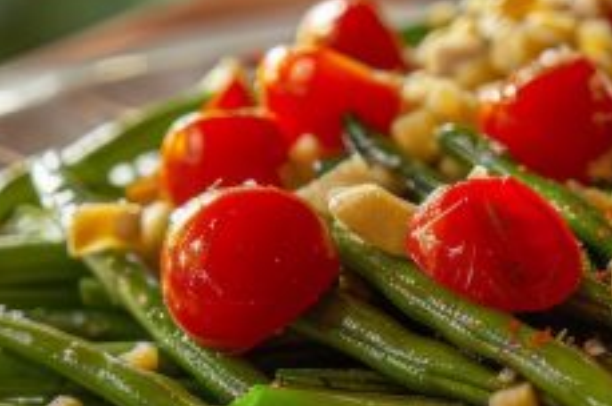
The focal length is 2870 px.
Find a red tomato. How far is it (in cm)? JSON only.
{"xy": [495, 244], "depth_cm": 41.4}
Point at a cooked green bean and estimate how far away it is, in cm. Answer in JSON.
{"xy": [142, 295], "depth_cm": 44.4}
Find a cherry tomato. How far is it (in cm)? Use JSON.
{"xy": [244, 265], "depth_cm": 41.9}
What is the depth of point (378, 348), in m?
0.419
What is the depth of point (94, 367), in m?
0.433
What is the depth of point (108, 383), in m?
0.430
